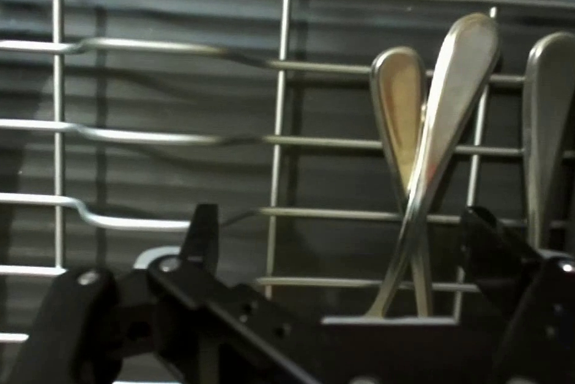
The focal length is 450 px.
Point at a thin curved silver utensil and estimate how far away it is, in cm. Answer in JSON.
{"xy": [555, 60], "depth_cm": 18.9}
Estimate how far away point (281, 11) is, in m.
0.202
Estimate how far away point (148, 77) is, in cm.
20.5
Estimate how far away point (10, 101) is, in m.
0.205
